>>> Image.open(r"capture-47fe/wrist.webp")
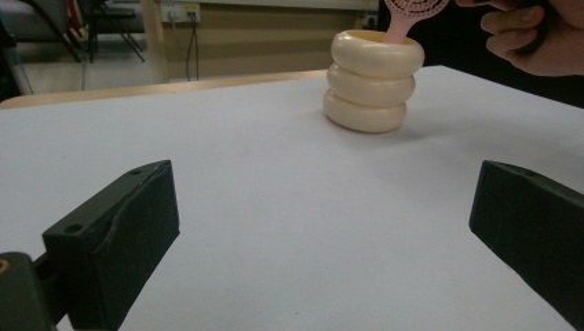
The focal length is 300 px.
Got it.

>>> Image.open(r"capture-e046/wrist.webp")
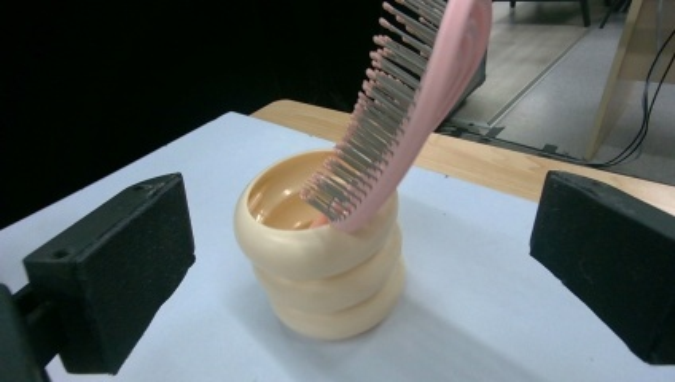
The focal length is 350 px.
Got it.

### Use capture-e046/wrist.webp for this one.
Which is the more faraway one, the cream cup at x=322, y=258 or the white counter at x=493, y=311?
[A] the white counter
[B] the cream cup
A

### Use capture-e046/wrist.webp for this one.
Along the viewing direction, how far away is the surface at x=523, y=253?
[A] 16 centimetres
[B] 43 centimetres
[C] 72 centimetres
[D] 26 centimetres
D

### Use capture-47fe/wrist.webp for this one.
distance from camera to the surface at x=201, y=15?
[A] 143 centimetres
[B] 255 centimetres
A

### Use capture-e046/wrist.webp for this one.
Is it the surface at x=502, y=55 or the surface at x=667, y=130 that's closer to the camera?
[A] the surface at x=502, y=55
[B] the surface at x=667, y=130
B

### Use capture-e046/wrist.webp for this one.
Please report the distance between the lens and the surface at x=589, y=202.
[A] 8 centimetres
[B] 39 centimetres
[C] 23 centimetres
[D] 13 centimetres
A

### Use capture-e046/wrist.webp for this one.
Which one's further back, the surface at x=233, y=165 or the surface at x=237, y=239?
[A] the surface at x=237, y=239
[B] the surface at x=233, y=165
B

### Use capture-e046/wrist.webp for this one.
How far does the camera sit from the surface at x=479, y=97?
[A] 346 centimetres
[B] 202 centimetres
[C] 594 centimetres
B

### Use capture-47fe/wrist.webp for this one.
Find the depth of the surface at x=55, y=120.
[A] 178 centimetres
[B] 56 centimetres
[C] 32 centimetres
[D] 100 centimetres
C

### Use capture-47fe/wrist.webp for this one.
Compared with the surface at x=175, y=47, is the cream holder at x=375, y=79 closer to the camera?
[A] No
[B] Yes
B

